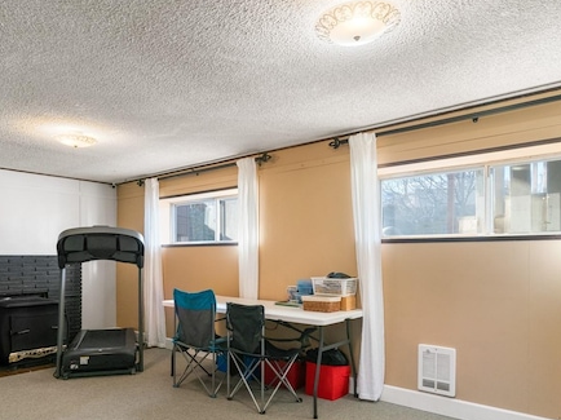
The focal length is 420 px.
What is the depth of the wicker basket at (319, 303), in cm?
363.3
